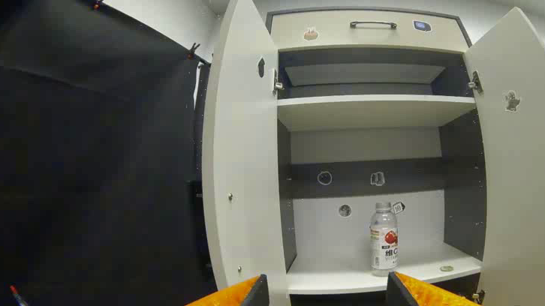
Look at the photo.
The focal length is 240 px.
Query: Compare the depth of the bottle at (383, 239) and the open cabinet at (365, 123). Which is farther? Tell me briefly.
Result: the open cabinet
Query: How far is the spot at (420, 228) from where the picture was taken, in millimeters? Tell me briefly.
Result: 609mm or so.
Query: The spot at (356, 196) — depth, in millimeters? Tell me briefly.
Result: It's roughly 663mm from the lens.
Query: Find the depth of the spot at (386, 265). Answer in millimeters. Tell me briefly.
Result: About 431mm from the camera.
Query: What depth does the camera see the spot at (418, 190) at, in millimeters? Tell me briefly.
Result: Roughly 622mm.
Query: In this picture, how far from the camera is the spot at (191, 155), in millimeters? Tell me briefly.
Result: About 1142mm from the camera.
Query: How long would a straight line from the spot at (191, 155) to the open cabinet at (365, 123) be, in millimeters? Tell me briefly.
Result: That's roughly 840mm.
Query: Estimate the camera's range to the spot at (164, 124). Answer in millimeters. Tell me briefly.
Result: Roughly 990mm.
